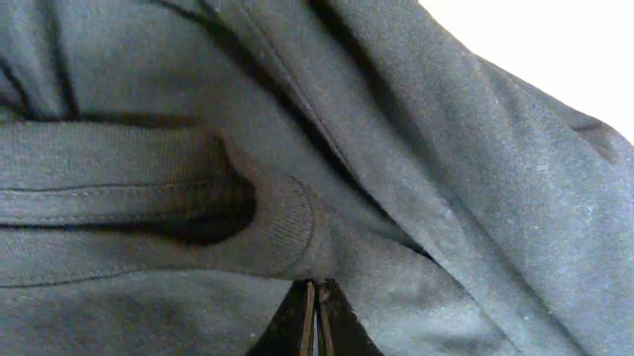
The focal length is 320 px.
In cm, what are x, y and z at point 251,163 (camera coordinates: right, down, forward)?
(-2.5, -0.6, 12.0)

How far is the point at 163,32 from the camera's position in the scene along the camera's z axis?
112 mm

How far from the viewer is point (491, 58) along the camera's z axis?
140mm

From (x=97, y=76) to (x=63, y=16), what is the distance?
0.020 meters

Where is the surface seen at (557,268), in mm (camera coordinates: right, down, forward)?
(98, 37, 131)

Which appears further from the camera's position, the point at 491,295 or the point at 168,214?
the point at 491,295

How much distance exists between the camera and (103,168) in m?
0.105

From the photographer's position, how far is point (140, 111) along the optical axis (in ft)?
0.376

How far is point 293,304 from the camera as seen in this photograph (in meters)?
0.073

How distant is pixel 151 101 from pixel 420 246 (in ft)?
0.397

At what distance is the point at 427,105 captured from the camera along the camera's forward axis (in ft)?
0.382

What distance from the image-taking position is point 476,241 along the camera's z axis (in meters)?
0.132

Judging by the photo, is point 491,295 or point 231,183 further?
point 491,295

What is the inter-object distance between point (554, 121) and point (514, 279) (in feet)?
0.221

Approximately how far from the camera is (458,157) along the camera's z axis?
0.121m

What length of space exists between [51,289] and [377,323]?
120 mm

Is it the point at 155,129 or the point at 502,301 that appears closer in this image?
the point at 155,129
